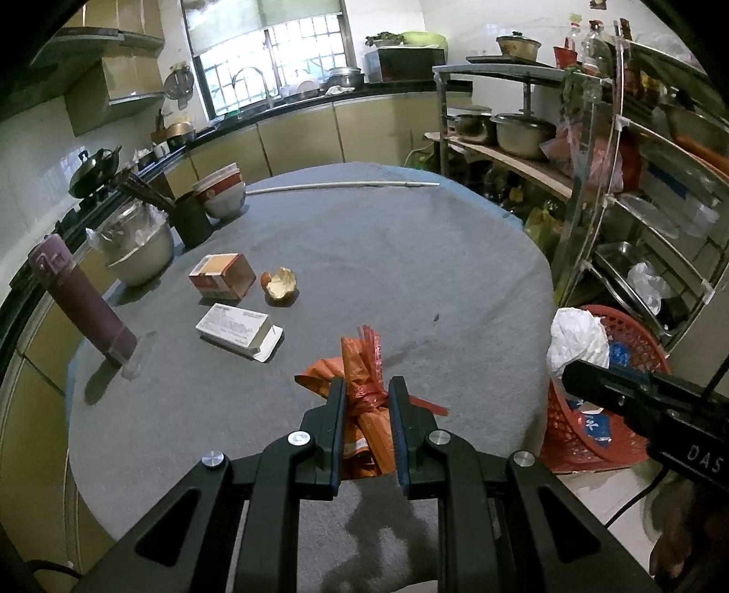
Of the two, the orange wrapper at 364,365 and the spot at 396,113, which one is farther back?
the spot at 396,113

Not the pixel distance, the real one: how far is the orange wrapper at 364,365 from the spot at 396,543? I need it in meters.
0.145 m

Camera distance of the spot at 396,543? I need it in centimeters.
15.1 cm

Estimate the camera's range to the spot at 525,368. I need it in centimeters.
22.7 cm

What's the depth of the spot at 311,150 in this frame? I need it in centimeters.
136.3 cm

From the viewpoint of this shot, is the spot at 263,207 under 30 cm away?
no

